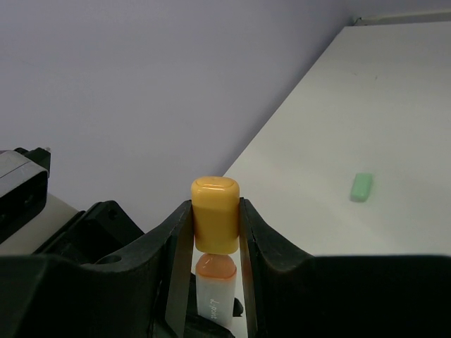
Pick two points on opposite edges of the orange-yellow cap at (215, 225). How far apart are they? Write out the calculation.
Real span ≈ 4.0 cm
Opposite edges: (215, 177), (215, 253)
Apparent span = 253 - 177 = 76 px
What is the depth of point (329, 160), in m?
0.493
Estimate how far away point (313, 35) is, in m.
0.651
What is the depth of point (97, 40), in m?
0.470
